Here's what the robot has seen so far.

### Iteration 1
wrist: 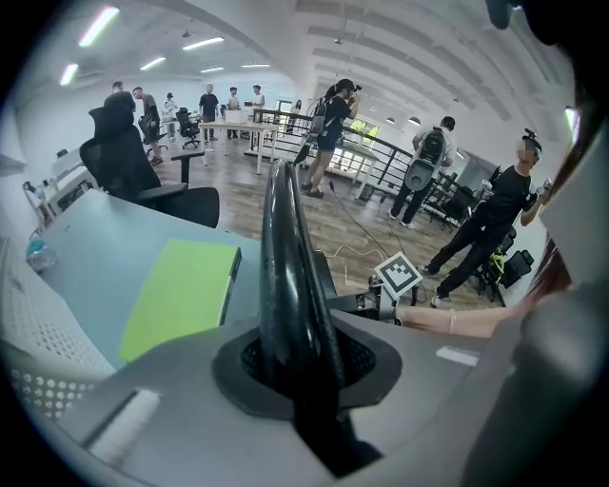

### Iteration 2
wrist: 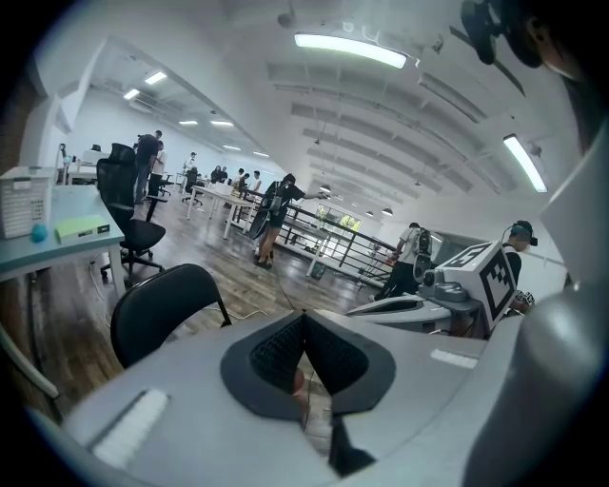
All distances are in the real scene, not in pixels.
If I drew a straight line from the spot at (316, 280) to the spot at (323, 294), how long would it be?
Around 0.38 meters.
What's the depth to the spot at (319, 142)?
Around 3.58 meters.
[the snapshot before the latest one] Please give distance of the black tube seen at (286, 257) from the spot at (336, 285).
Around 1.16 meters.
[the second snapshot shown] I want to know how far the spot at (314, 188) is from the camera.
Around 6.03 meters.
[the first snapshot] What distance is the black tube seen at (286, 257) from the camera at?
Around 0.10 meters.
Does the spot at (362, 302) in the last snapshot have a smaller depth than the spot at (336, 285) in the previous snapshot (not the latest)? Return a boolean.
False
